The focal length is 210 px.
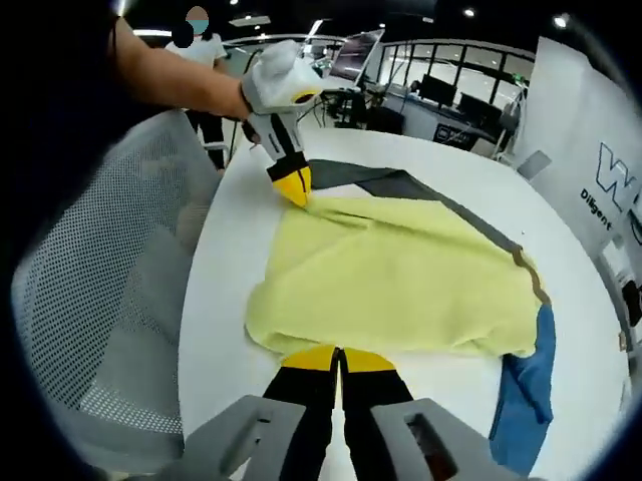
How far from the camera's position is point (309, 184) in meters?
0.264

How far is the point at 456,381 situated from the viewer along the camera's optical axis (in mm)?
144

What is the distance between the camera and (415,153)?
49.9 cm

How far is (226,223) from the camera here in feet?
0.810

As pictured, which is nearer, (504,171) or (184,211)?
(184,211)

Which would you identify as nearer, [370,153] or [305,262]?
[305,262]

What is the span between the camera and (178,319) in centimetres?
17.1

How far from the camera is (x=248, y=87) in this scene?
0.161 metres

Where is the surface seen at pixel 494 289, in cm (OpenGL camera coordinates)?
(20.0, -4.8, -20.7)

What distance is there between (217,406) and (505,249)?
43.5cm

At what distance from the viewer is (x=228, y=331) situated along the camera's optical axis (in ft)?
0.526

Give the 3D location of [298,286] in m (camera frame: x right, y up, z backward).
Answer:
(-0.034, -0.034, -0.199)

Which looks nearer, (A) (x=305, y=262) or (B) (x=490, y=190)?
(A) (x=305, y=262)

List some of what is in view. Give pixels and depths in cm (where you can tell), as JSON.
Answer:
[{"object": "garment", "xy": [392, 276], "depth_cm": 21.5}, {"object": "grey mesh chair", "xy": [110, 301]}, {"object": "person", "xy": [201, 40]}]

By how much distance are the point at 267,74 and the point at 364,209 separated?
0.203 metres

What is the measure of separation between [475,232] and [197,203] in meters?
0.412

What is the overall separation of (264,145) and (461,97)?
393.6 centimetres

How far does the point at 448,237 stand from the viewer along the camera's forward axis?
0.836 feet
